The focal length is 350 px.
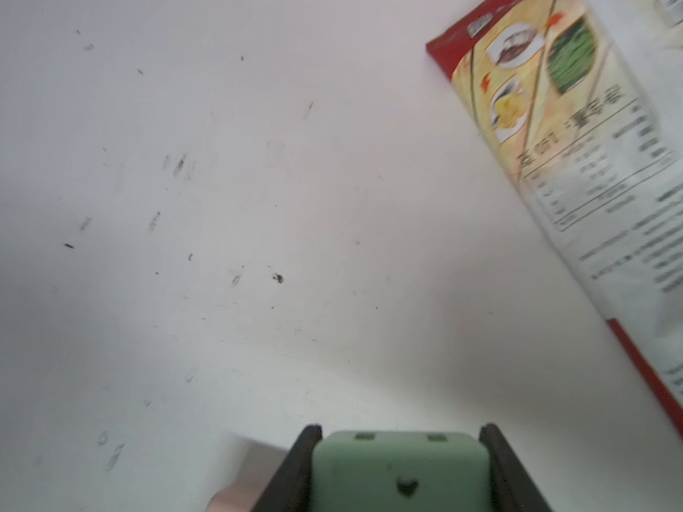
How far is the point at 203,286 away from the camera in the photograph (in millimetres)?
218

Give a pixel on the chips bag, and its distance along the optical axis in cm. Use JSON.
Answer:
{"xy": [661, 178], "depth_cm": 16.2}

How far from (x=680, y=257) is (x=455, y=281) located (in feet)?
0.39

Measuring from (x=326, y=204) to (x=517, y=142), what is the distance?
0.406ft

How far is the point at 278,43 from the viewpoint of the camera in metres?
0.27

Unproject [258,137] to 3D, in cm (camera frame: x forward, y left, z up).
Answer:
(24.5, 5.3, 7.5)

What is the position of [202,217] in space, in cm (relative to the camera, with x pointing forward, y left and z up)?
(23.2, 8.2, 2.3)

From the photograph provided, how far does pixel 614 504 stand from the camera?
0.519 feet

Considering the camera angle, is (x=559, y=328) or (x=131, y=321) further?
(x=131, y=321)

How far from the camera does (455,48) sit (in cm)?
22.5

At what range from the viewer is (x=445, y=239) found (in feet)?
0.68

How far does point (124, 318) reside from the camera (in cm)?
21.9

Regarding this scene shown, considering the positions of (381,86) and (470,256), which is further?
(381,86)

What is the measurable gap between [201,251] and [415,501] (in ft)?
0.61

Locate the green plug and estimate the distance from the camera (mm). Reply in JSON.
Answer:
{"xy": [397, 492], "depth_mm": 75}

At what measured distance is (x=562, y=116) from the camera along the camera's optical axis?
183 mm

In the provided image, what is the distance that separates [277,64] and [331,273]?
0.15 metres

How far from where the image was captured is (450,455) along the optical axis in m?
0.07
